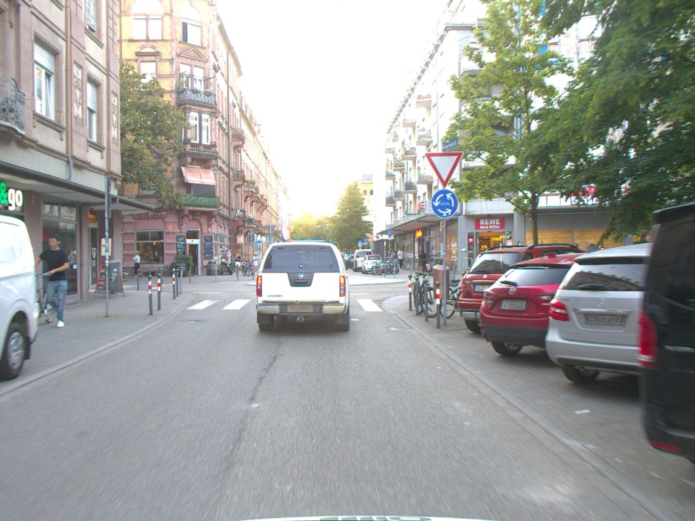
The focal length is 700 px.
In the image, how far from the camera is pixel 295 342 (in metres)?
12.4

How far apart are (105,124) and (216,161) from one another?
2442 centimetres

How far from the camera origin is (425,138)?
52.9m

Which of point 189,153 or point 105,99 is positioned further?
point 189,153

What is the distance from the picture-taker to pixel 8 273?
8189 mm

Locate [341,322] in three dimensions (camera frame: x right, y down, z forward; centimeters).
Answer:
(-11, 117, 1381)

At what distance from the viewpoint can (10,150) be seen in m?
17.2

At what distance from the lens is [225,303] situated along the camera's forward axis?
68.7 ft

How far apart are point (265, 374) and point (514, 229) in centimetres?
3517

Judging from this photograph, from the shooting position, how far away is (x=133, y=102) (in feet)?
134

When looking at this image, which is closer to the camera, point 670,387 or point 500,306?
point 670,387

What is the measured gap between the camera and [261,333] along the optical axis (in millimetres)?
13551

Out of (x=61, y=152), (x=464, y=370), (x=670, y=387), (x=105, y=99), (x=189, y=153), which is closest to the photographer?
(x=670, y=387)

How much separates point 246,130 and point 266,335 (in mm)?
65489

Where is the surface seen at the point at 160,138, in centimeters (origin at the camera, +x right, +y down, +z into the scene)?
(-1279, -796, 4788)

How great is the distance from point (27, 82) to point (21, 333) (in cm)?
1159

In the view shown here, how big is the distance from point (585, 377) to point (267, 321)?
718 centimetres

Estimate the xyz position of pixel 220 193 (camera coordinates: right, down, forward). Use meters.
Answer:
(-10.08, -5.07, 55.41)

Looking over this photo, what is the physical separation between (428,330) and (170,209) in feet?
121

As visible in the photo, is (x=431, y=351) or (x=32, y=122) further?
(x=32, y=122)

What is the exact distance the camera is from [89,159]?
911 inches

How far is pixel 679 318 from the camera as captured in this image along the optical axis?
14.5 ft

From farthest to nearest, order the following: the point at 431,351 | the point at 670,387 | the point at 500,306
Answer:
1. the point at 431,351
2. the point at 500,306
3. the point at 670,387
